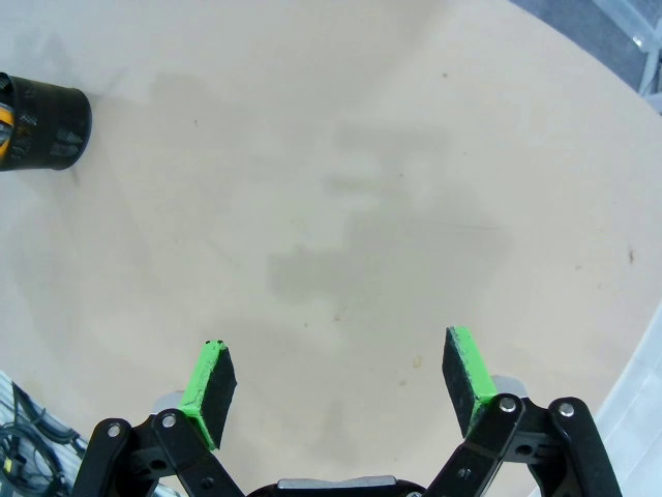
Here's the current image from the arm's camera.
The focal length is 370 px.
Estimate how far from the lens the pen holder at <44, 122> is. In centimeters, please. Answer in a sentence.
The pen holder at <44, 122> is at a depth of 21.9 centimeters.
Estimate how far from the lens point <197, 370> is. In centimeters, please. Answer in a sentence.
Point <197, 370> is at a depth of 11.4 centimeters.
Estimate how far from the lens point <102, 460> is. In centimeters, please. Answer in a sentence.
Point <102, 460> is at a depth of 7.4 centimeters.
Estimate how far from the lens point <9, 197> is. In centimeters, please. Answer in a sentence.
Point <9, 197> is at a depth of 29.5 centimeters.
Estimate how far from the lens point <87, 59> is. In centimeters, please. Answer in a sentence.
Point <87, 59> is at a depth of 26.5 centimeters.
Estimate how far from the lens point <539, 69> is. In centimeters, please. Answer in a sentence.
Point <539, 69> is at a depth of 24.7 centimeters.
